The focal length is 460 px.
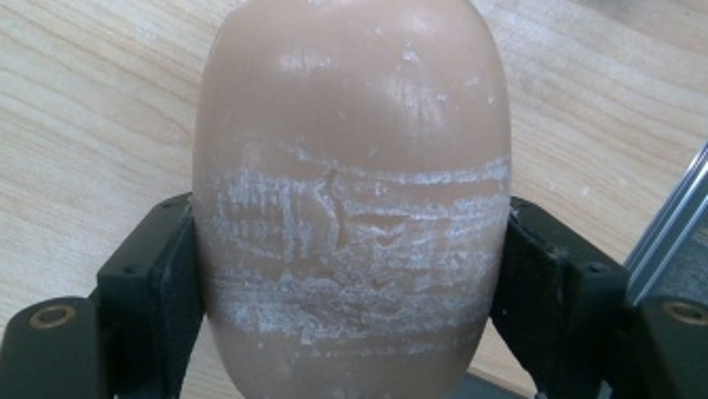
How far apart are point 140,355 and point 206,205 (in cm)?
2.6

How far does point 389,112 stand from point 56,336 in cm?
5.6

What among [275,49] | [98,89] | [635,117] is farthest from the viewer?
[635,117]

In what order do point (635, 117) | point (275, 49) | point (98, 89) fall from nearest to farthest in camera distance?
point (275, 49)
point (98, 89)
point (635, 117)

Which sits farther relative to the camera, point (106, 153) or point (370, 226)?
point (106, 153)

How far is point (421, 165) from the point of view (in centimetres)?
7.2

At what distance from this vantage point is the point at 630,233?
16.2 cm

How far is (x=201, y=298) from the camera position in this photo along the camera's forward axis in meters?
0.09

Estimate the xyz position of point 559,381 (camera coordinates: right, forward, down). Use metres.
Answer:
(0.032, 0.075, 0.029)

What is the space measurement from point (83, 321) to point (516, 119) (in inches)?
5.07

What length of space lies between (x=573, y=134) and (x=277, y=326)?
4.59 inches

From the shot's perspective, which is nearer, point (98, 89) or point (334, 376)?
point (334, 376)

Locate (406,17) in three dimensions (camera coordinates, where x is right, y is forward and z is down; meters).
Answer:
(0.008, 0.070, -0.027)

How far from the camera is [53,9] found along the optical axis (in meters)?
0.12

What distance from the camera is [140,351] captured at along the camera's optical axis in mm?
65

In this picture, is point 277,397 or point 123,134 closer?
point 277,397

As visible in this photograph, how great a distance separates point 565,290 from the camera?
7.4 centimetres

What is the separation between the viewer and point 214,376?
0.519 ft

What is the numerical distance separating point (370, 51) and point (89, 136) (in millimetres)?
102

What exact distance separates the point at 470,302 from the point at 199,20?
0.10 metres

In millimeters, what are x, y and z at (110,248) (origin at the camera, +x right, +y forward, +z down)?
(-78, 140, 16)

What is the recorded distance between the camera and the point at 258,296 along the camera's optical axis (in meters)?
0.08

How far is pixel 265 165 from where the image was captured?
7.1 cm
